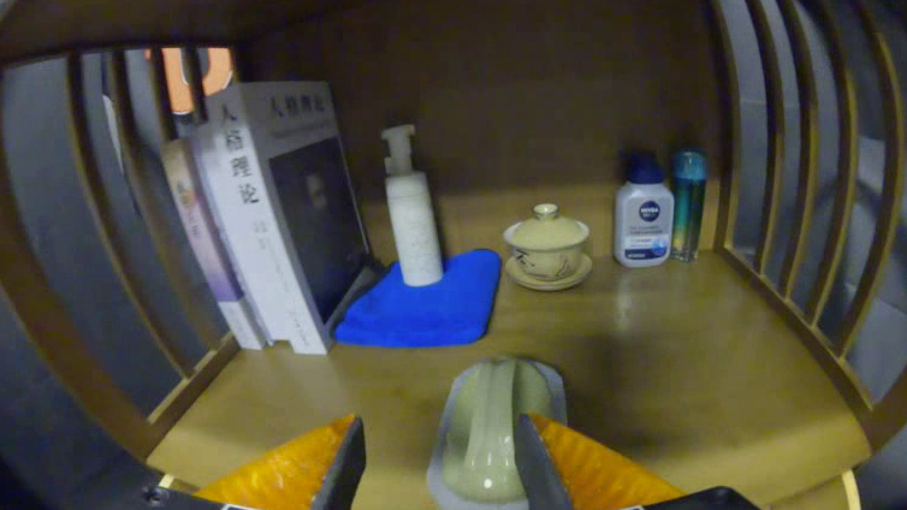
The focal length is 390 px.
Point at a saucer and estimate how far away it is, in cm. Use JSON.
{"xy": [532, 283], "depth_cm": 36.5}
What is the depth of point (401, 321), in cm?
32.7
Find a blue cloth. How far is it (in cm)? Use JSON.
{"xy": [431, 315], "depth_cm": 32.9}
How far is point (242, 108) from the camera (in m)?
0.216
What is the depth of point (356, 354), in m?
0.319
